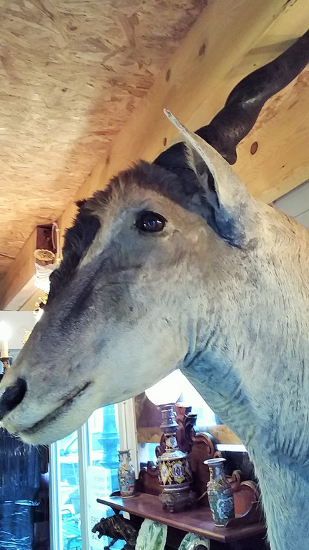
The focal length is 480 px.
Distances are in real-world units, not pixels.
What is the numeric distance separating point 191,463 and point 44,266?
3.51ft

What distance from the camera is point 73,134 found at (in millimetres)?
1632

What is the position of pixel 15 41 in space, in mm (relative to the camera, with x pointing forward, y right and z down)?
(1175, -339, -566)

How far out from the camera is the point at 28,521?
150 inches

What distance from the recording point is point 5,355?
83.2 inches

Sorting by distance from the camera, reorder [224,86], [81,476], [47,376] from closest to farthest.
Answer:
[47,376]
[224,86]
[81,476]

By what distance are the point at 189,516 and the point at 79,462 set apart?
1987 mm

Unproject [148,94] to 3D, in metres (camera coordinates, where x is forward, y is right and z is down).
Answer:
(1.41, -0.02, -0.53)

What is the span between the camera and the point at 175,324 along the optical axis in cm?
65

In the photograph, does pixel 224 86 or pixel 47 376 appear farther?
pixel 224 86

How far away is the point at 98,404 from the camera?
64cm

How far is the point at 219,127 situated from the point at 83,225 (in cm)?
30

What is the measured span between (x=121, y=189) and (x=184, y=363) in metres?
0.28

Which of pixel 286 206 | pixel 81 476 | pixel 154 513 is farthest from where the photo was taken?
pixel 81 476

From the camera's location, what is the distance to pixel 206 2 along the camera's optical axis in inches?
42.0

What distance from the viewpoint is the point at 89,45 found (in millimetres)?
1198

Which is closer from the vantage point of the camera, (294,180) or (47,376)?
(47,376)

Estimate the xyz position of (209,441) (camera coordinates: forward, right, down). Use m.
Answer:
(1.52, 0.17, 0.52)

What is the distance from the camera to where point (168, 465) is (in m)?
1.51

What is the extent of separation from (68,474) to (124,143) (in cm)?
318

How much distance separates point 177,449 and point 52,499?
2926 millimetres

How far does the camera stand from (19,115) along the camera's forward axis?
1498 mm
